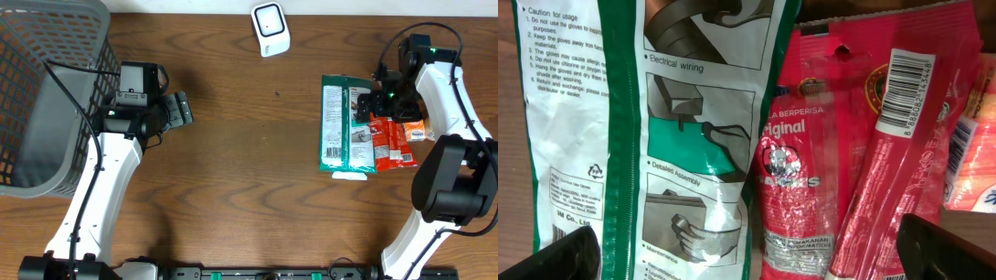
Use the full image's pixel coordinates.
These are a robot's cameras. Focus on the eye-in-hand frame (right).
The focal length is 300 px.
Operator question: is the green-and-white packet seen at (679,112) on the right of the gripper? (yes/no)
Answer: No.
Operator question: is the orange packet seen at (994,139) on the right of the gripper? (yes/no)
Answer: Yes.
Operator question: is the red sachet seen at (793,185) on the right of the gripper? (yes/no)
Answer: Yes.
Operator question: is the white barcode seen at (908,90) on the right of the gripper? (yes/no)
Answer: Yes.
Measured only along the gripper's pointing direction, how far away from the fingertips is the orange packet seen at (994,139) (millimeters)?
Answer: Around 45 mm.
